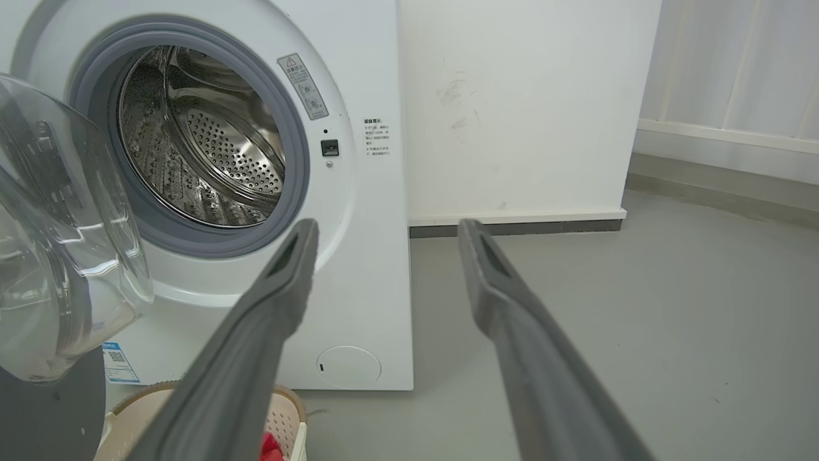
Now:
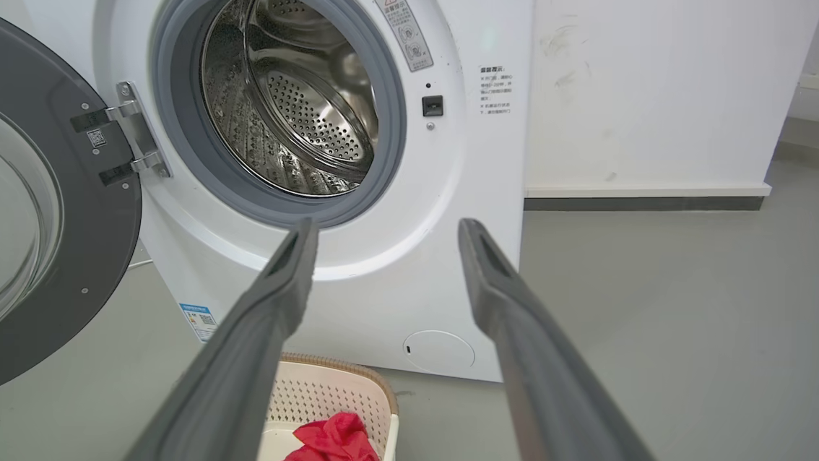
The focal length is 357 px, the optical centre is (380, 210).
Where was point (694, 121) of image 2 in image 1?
[562, 159]
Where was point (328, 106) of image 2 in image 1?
[247, 143]
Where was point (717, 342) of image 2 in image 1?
[585, 340]
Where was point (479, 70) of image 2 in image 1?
[363, 121]
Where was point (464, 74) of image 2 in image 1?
[352, 123]
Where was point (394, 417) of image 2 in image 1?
[302, 424]
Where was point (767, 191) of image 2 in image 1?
[624, 215]
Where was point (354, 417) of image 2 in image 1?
[268, 436]
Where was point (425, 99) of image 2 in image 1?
[323, 142]
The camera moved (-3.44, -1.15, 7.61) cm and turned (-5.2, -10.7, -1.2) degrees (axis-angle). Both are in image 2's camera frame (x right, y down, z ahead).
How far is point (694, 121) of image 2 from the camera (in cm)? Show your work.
Same point in image 1: (562, 159)
Lens distortion: too large to triangulate
Depth by eye ~ 83.3 cm
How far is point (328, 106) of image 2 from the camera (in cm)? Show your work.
Same point in image 1: (247, 143)
Lens distortion: small
With the camera's turn undone = (247, 143) rotated by (5.2, 10.7, 1.2) degrees = (319, 111)
Parallax in x = 319 - 328 = -9 px, too small to triangulate
Depth by eye ~ 82.0 cm
